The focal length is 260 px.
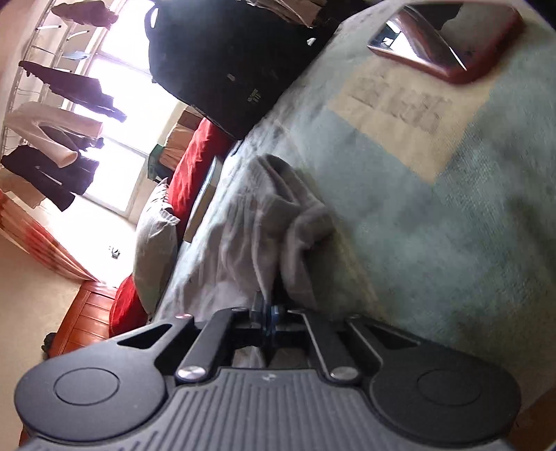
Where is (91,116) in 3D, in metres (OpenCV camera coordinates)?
(-1.510, -1.037, 1.618)

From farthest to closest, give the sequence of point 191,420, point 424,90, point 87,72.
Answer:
point 87,72 > point 424,90 > point 191,420

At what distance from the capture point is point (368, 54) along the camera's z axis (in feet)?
0.610

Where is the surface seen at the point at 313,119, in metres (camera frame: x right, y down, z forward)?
(0.042, -0.114, 0.228)

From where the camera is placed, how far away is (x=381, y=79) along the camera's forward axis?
14.9 centimetres

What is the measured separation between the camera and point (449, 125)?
8.5 cm

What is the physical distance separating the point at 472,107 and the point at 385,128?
5.6cm

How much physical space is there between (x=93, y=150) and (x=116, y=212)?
829 mm

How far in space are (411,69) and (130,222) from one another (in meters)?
3.098

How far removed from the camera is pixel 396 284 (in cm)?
8.8

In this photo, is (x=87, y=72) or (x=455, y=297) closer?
(x=455, y=297)

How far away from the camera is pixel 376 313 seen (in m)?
0.091

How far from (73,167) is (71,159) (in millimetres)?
409

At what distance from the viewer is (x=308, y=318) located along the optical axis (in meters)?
0.089

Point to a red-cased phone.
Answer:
[448, 45]

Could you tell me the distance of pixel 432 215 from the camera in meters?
0.083

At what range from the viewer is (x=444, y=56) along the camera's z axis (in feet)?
0.296

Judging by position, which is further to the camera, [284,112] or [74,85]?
[74,85]

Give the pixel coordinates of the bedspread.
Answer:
(451, 226)
